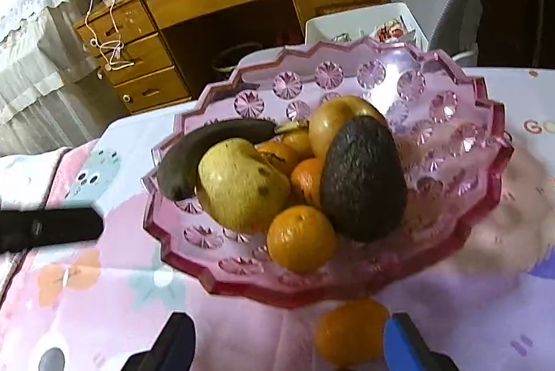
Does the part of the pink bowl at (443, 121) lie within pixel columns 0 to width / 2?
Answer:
No.
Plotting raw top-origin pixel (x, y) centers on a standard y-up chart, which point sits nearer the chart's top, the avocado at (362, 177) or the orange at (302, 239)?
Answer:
The orange.
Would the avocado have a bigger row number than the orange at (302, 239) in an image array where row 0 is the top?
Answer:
No.
